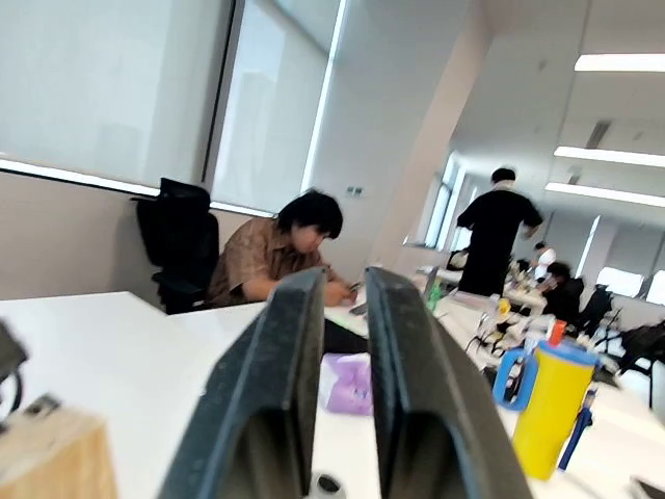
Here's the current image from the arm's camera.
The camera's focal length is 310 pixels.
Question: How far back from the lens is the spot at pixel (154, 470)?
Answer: 33.0cm

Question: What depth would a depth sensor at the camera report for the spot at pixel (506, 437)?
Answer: 5.5cm

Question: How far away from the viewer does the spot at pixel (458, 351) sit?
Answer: 6.6cm

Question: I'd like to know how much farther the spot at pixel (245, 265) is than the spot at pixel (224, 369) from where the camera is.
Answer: 105.4cm

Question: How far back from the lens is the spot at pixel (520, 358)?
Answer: 51.0cm

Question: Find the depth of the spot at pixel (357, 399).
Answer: 50.8cm

